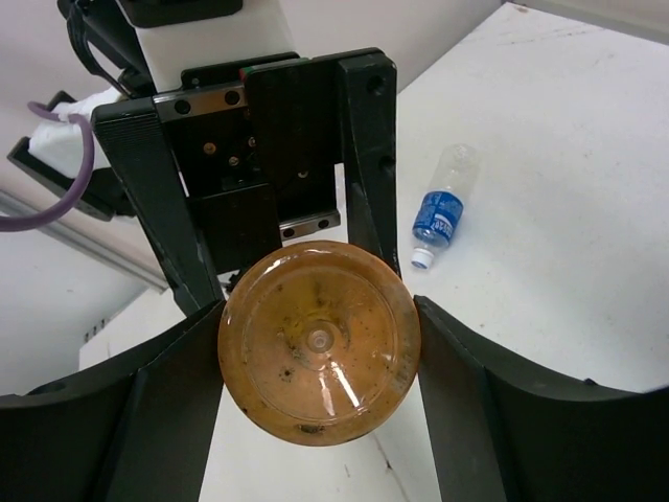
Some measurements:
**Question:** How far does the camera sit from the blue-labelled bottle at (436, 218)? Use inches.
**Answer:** approx. 24.0 inches

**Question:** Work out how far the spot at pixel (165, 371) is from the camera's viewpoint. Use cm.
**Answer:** approx. 9.0 centimetres

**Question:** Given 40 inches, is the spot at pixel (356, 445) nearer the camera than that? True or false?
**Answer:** true

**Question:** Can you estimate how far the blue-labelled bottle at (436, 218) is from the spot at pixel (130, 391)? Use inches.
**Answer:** approx. 22.5 inches

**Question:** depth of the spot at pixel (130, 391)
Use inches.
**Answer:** approx. 3.0 inches

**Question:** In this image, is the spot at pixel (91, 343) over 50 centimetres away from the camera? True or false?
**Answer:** true

